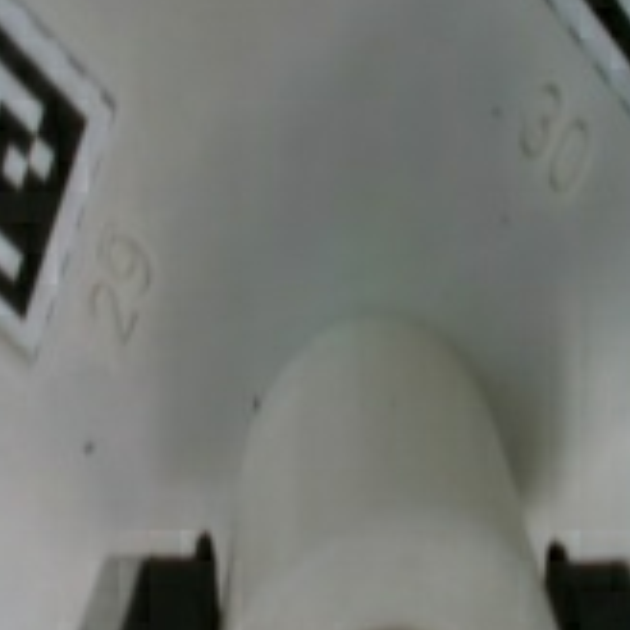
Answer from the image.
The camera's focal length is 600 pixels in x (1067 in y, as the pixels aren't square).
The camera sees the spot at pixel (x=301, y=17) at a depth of nine centimetres.
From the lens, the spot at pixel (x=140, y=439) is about ten centimetres away.
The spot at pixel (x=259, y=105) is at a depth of nine centimetres.
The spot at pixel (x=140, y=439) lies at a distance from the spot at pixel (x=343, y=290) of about four centimetres.
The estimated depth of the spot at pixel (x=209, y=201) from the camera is nine centimetres.
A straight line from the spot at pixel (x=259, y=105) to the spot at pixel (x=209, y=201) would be one centimetre long.
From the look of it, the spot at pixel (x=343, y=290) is ten centimetres from the camera.
